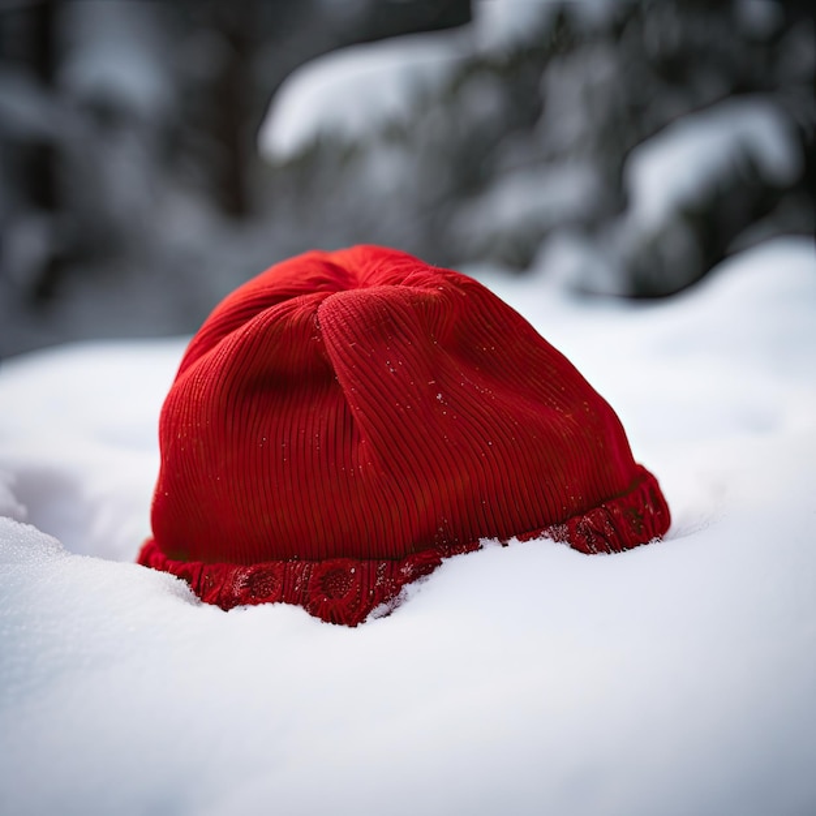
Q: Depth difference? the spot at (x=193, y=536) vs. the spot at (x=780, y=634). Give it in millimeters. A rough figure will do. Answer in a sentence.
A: I'd say 100 millimetres.
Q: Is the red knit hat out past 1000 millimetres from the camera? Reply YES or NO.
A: NO
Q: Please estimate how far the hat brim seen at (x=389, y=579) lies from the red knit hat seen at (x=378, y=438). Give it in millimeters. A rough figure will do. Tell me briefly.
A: 60 millimetres or so.
